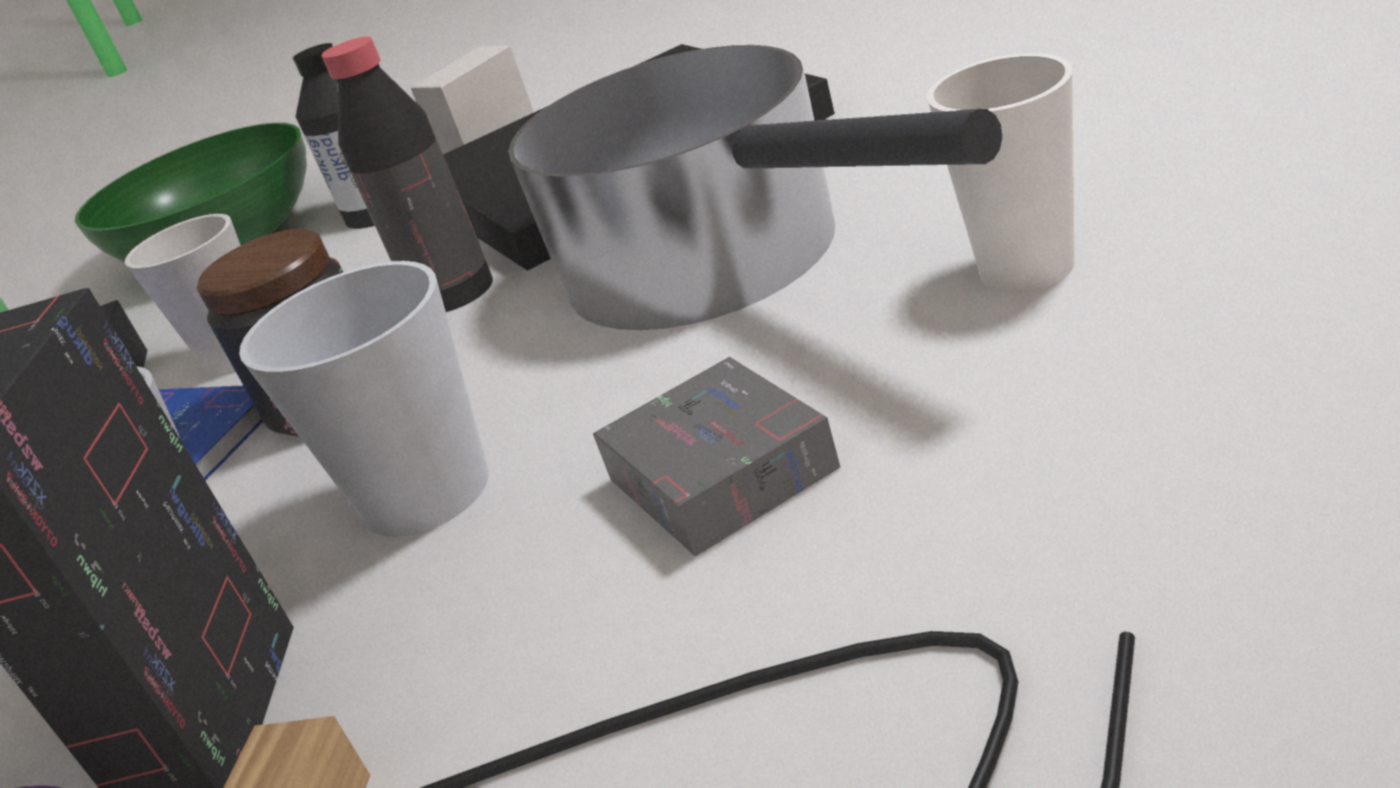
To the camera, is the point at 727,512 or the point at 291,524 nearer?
the point at 727,512

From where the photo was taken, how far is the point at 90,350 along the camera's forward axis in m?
0.449

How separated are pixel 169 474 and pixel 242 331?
18.7 cm

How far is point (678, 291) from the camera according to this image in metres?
0.668

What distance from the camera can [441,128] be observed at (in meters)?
0.977

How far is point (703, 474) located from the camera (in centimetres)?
51.1

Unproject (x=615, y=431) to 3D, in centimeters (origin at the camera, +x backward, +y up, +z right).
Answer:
(-55.6, -1.7, -3.7)

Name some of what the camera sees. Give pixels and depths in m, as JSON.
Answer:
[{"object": "bowl", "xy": [200, 182], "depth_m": 1.047}, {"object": "bottle", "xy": [404, 174], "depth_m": 0.731}]

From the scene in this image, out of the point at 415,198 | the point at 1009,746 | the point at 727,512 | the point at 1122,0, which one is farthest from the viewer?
the point at 1122,0

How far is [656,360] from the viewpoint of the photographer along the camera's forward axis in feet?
2.154

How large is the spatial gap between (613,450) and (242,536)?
0.689ft

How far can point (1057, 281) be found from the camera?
2.009ft

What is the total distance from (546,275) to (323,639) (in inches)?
12.28

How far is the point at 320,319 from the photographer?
59.5 cm

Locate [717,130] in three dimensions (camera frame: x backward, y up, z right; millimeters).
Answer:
(-787, 165, 11)

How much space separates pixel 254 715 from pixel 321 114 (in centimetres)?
52.5

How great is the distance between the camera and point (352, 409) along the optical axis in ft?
1.753

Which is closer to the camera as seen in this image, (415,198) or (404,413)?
(404,413)
